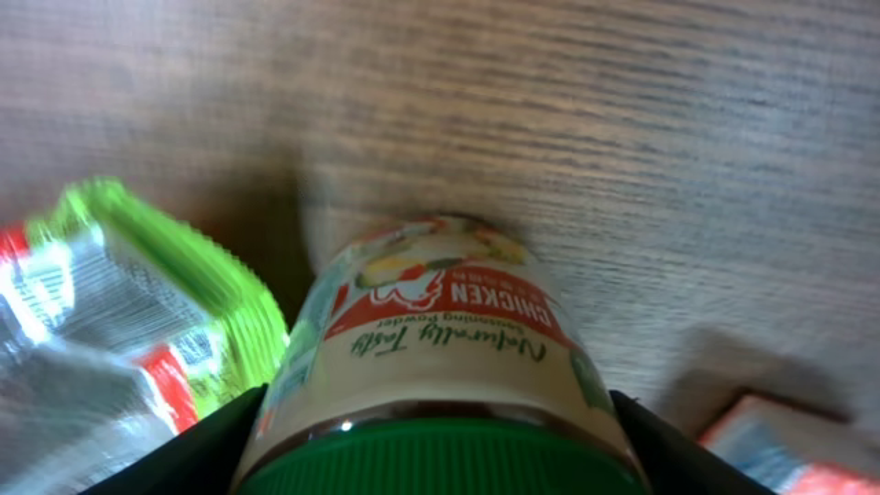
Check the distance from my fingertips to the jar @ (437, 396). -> 3.7 cm.
